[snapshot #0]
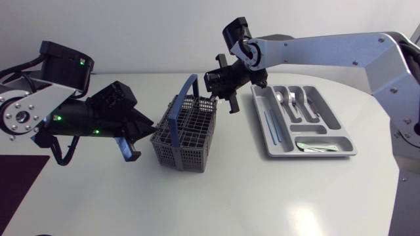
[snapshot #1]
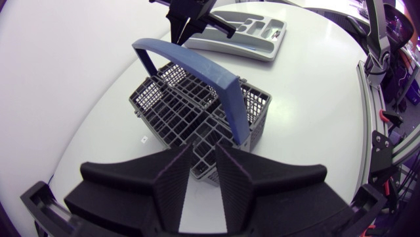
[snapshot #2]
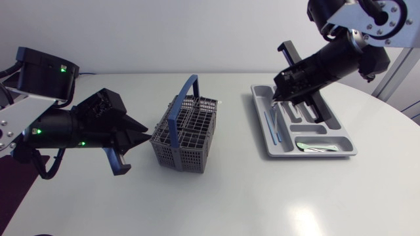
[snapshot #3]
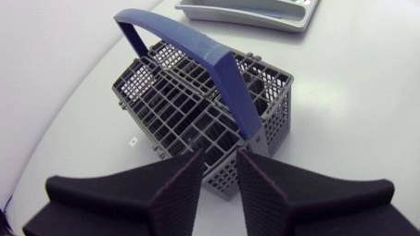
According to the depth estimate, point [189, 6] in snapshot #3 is 48.9 cm from the camera.
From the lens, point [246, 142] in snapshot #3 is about 19.6 cm away.
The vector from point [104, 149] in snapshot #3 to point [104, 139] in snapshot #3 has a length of 2.6 cm.
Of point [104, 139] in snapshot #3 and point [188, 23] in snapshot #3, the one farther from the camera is point [188, 23] in snapshot #3.
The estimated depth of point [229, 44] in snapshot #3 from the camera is 44.6 cm.
